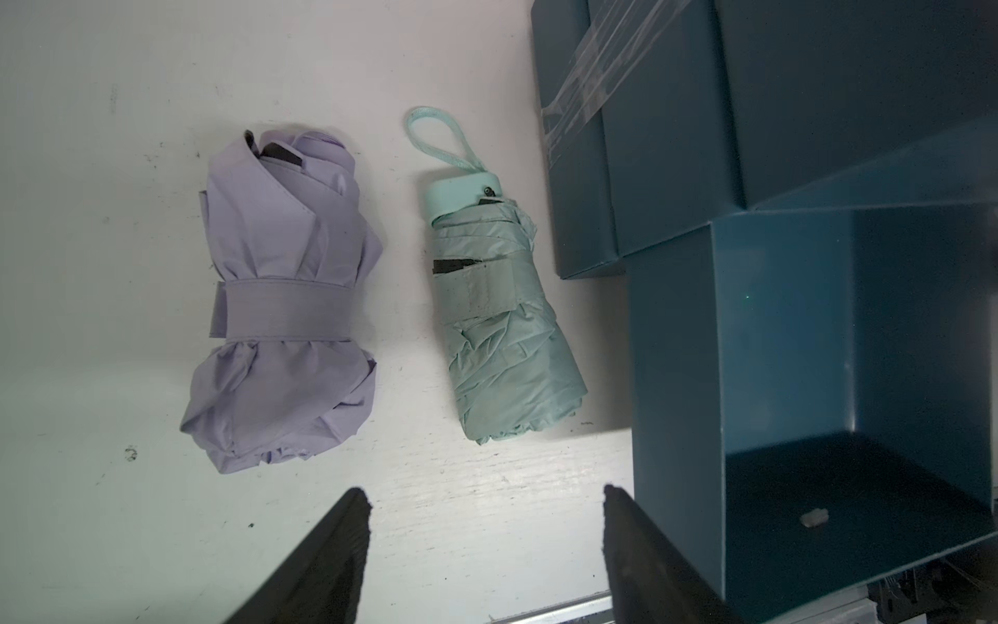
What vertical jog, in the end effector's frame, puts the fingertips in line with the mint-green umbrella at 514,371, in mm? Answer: Down: 37 mm.
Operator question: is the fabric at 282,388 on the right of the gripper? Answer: No
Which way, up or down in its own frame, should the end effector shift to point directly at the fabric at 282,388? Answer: Down.
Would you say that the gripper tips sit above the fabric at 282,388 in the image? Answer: No.
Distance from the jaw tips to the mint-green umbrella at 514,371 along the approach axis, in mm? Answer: Roughly 107 mm.
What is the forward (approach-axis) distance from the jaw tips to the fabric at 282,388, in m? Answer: 0.076 m.
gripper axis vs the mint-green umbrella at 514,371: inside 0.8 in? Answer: No
